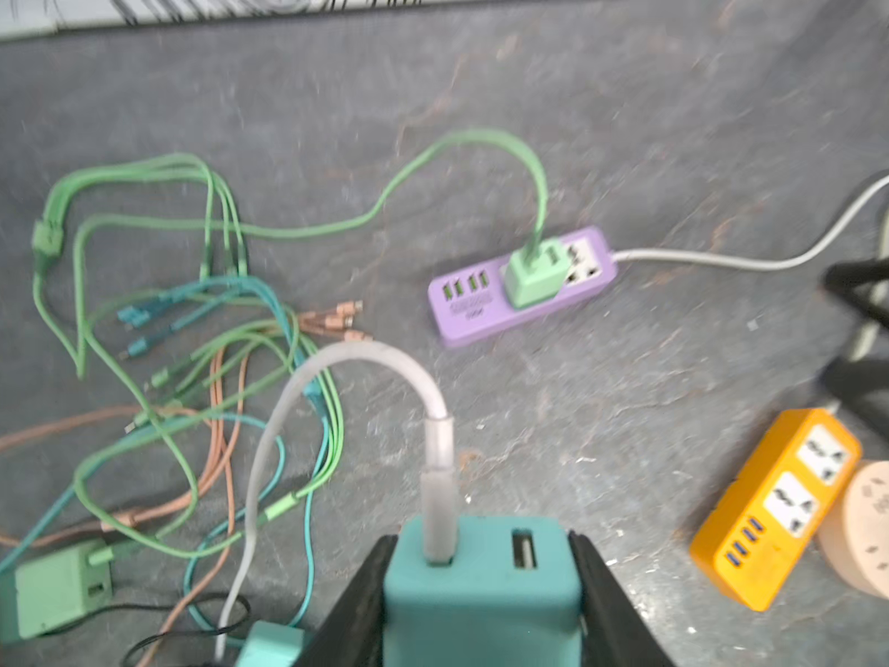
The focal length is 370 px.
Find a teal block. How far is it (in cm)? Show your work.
Location: (474, 612)
Endpoints: (384, 591), (581, 591)
Apparent size = 581 − 384 = 197 px
Physical size ≈ 3.9 cm
Distance = focal length × physical size / apparent size = 370 × 3.9 / 197 = 7.3 cm
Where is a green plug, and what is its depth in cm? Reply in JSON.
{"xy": [537, 274], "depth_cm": 25.9}
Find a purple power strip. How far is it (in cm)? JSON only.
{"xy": [474, 311], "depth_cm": 29.8}
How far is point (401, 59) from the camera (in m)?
0.384
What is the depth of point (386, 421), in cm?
30.1
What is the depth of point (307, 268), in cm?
32.3
